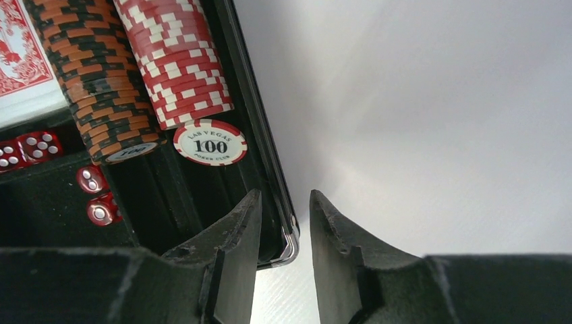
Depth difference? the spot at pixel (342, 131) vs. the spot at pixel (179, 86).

Around 45 mm.

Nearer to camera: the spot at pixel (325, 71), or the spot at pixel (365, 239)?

The spot at pixel (365, 239).

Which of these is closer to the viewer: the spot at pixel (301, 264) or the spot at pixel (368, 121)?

The spot at pixel (368, 121).

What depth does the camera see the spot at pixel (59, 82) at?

Around 142 mm.

